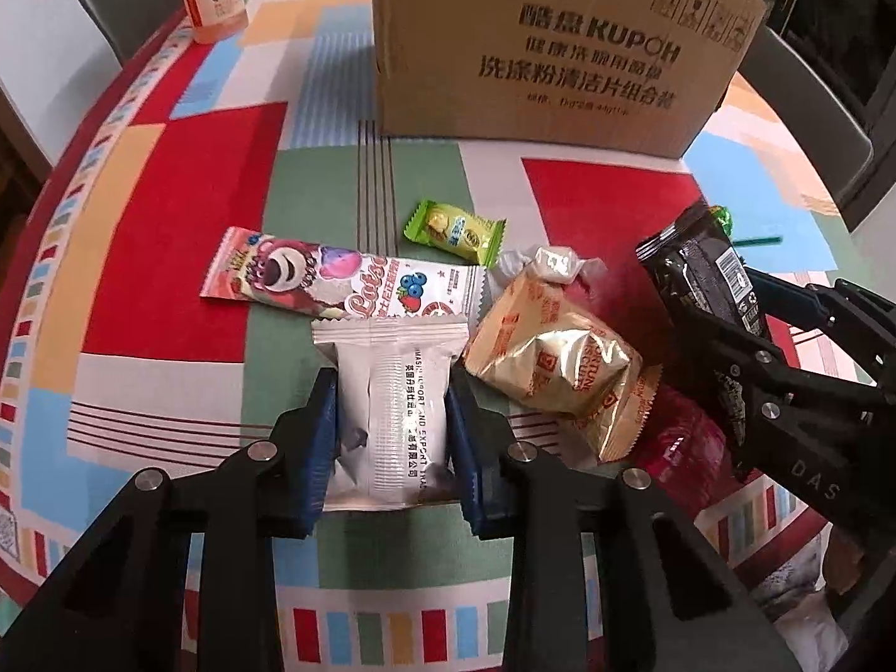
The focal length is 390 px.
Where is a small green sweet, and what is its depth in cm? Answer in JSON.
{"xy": [452, 229], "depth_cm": 17.2}
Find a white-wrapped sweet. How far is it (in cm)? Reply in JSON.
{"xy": [554, 263], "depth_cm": 16.9}
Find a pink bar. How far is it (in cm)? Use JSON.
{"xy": [332, 279], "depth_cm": 16.2}
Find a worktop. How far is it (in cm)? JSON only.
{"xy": [156, 257], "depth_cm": 18.1}
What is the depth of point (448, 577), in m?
0.113
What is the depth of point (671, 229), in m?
0.139
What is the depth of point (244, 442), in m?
0.139
